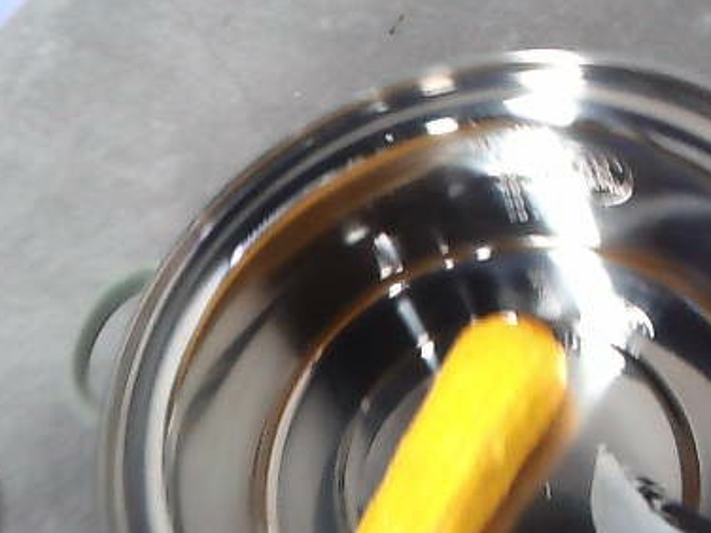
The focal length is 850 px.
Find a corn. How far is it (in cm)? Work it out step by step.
Position in the image: (494, 399)
Edge pixels: (390, 466), (486, 523)
Apparent size = sqrt((486 - 390)^2 + (523 - 466)^2) = 112 px
True size ≈ 3.8 cm
Depth = focal length * true size / apparent size = 850 * 3.8 / 112 = 28.8 cm
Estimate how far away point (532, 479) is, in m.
0.326
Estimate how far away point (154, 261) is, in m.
0.503
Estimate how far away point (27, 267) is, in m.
0.541
